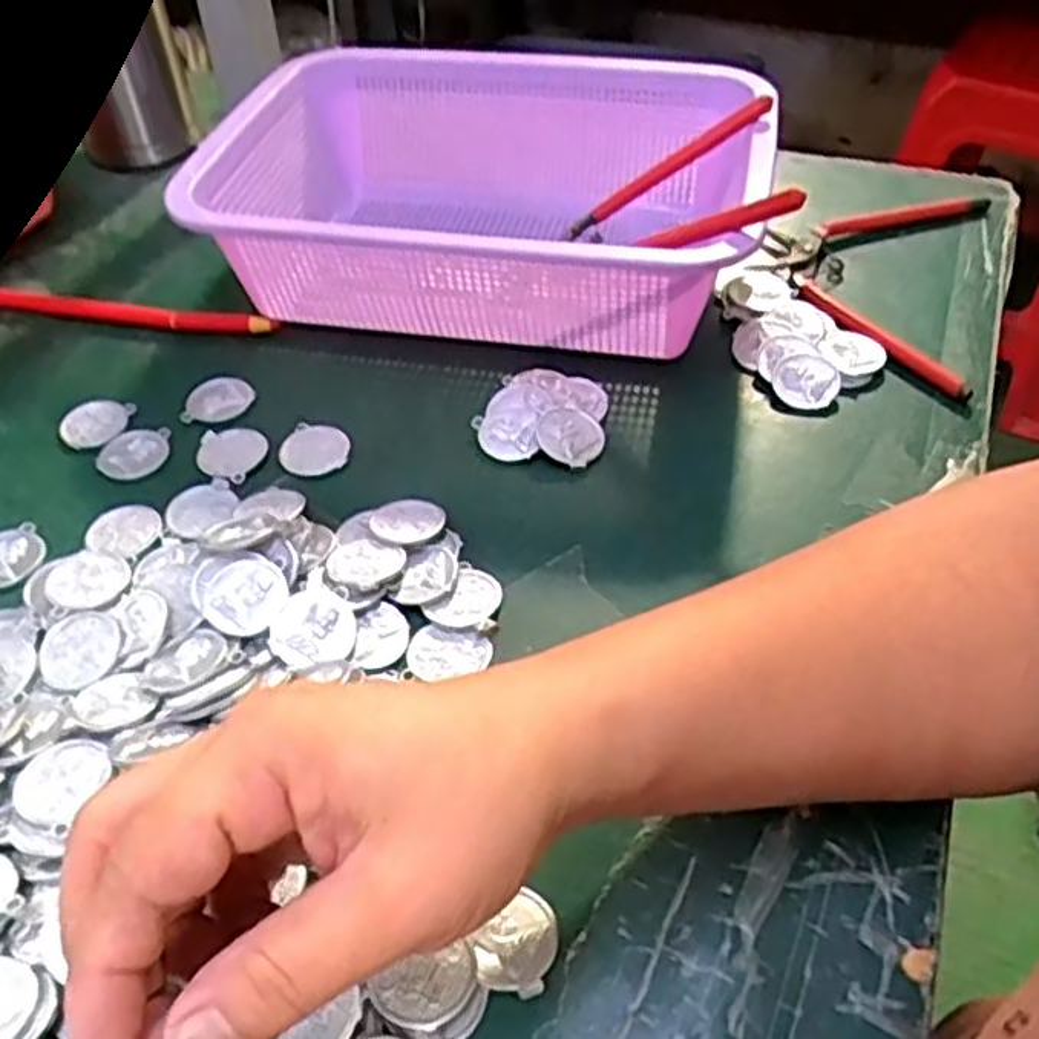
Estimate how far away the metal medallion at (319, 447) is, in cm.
41.9
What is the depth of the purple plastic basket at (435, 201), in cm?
48.5
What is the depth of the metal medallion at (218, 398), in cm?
44.4
